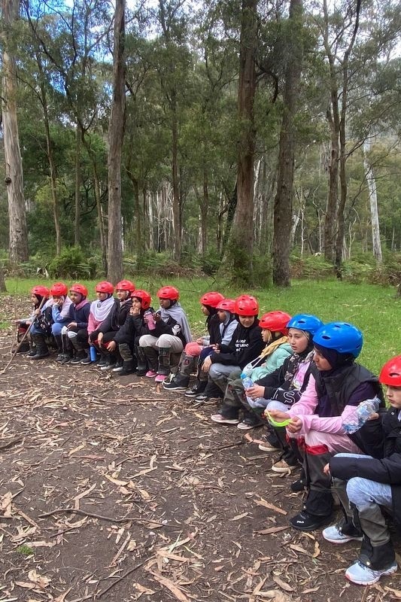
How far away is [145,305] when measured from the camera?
6609mm

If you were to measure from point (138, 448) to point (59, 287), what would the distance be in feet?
12.2

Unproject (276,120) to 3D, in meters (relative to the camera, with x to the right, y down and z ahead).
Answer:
(2.34, -5.58, 14.54)

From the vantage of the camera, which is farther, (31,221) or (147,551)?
(31,221)

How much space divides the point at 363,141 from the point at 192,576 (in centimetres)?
2471

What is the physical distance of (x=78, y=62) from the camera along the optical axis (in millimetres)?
18391

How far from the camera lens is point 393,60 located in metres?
21.8

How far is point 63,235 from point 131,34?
17.4 metres

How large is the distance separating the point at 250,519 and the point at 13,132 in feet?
68.4

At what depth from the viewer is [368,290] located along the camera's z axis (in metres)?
15.7

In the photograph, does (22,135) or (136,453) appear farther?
(22,135)

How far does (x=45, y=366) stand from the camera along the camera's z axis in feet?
23.4

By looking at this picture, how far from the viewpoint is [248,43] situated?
13.7m

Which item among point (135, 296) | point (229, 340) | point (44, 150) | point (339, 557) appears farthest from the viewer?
point (44, 150)

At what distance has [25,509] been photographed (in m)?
3.49

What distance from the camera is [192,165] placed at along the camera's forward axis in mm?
26062

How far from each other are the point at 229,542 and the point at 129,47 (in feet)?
46.5

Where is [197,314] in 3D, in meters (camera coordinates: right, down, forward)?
(-0.07, 0.31, 10.46)

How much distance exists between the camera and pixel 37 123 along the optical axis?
969 inches

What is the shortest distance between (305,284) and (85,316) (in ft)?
40.4

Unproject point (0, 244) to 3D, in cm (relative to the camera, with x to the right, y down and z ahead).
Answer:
(-1812, -514, 4269)

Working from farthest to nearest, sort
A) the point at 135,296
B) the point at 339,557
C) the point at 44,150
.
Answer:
1. the point at 44,150
2. the point at 135,296
3. the point at 339,557
